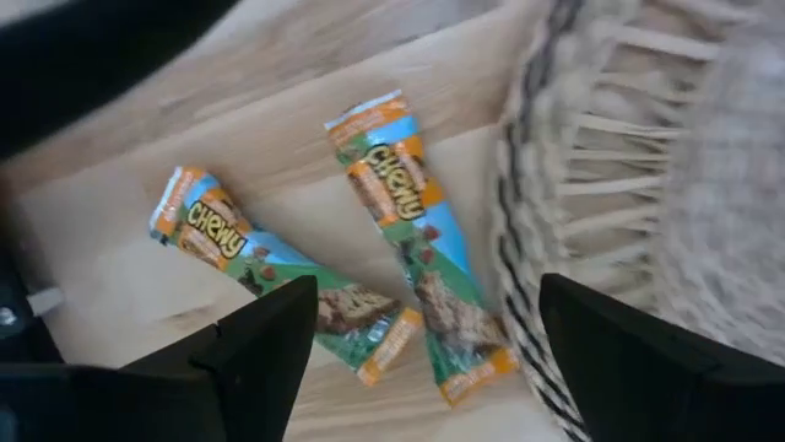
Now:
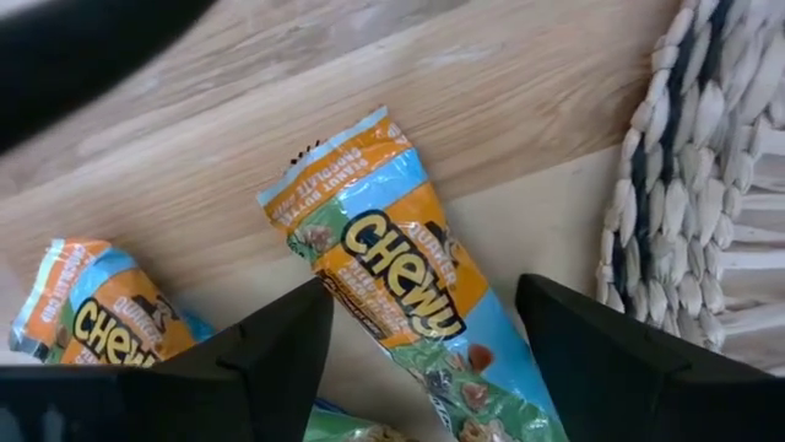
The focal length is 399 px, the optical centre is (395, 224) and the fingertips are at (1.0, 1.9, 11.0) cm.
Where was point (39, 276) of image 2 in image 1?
[166, 192]
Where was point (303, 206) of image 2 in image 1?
[346, 136]
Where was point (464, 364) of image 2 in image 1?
[422, 234]
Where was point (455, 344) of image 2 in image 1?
[419, 224]
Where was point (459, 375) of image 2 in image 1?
[419, 241]
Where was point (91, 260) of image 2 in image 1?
[195, 182]
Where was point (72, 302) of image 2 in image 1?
[186, 204]
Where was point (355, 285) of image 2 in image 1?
[368, 182]
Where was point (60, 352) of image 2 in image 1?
[178, 234]
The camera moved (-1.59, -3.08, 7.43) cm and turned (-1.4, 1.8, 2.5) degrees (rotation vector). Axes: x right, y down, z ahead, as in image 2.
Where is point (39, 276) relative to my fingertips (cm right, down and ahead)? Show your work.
Same point in image 1: (166, 192)
Lens distortion: small
With the camera's turn undone = (166, 192) rotated by (1.4, -1.8, -2.5) degrees = (147, 192)
Disparity in x = 147 − 39 = 108 px
Pixels from centre = 147 − 395 = -248 px
Depth = (focal length × move right − pixels from centre × move ahead) ÷ disparity = (399 × (-1.59) − (-248) × 7.43) ÷ 108 = (-634.41 − (-1842.64)) ÷ 108 = 1208.23 ÷ 108 = 11.2 cm
Right of the camera = (x − centre x) × depth ÷ focal length = (39 − 395) × 11.2 ÷ 399 = -10.0 cm
Down from the camera = (y − centre y) × depth ÷ focal length = (276 − 224) × 11.2 ÷ 399 = 1.5 cm
From the fingertips = (right, down, depth) − fingertips = (-10.0, 1.5, 11.2) − (1.0, 1.9, 11.0) = (-11.0, -0.4, 0.2) cm
Between the fingers? no
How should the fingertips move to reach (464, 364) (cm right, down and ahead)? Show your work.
Same point in image 1: (422, 234)
Lens distortion: small
With the camera's turn undone = (422, 234) rotated by (1.4, -1.8, -2.5) degrees = (410, 223)
Disparity in y = 223 − 364 = -141 px
Pixels from centre = 223 − 224 = -1 px
Depth = (focal length × move down − pixels from centre × move ahead) ÷ disparity = (399 × (-3.08) − (-1) × 7.43) ÷ (-141) = (-1228.92 − (-7.43)) ÷ (-141) = -1221.49 ÷ (-141) = 8.7 cm
Right of the camera = (x − centre x) × depth ÷ focal length = (464 − 395) × 8.7 ÷ 399 = 1.5 cm
Down from the camera = (y − centre y) × depth ÷ focal length = (364 − 224) × 8.7 ÷ 399 = 3.1 cm
From the fingertips = (right, down, depth) − fingertips = (1.5, 3.1, 8.7) − (1.0, 1.9, 11.0) = (0.5, 1.2, -2.3) cm
Between the fingers? maybe
